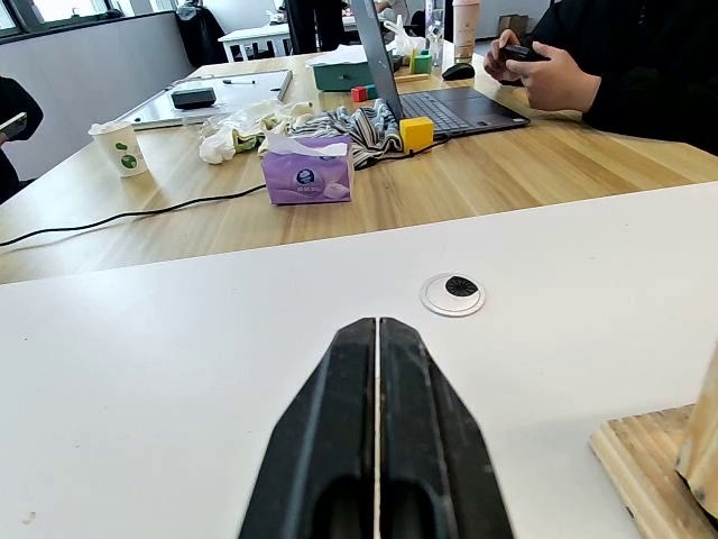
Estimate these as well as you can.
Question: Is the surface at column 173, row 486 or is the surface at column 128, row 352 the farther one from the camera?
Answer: surface at column 128, row 352

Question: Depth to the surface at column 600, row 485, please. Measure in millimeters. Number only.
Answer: 190

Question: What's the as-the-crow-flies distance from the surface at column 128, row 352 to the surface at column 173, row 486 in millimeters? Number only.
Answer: 141

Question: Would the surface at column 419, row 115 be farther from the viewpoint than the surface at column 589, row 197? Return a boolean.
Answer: true

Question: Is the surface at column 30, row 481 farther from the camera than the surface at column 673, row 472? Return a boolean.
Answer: true

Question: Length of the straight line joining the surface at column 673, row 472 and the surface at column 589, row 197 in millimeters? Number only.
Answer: 358

